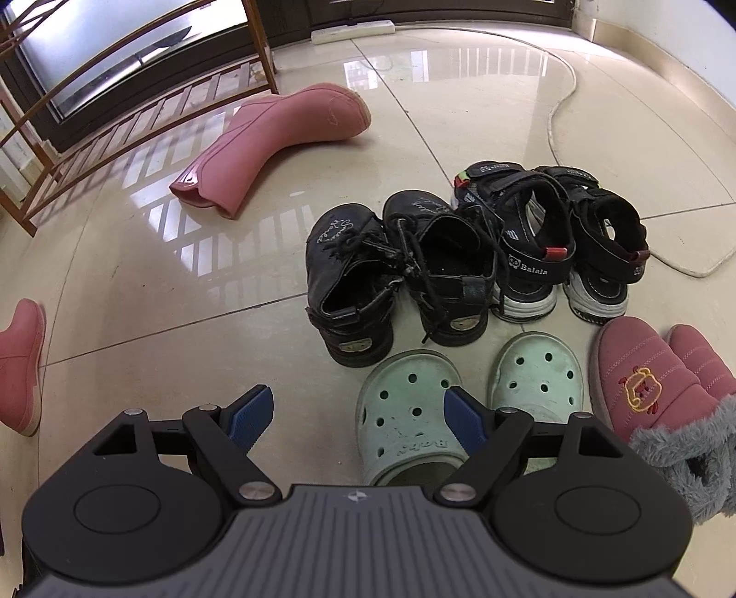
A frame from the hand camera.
Looking at this photo, what's the depth of pixel (158, 439)? A rough figure will do. Answer: 8 cm
Give an estimate of the distance between pixel (158, 439) and pixel (484, 60). A rough figure will do. Answer: 81 cm
How far into the scene is pixel (497, 109), counting from the camera? A rough figure will do. Answer: 45 cm
Need depth of pixel (169, 65) from the camera. A rough figure will do. Answer: 69 cm
Looking at this photo, is pixel (550, 250) or pixel (359, 159) farther from where the picture was taken? Answer: Pixel (359, 159)
Along the viewing direction, how far away is pixel (484, 60)? A rough figure will do. Answer: 56 cm
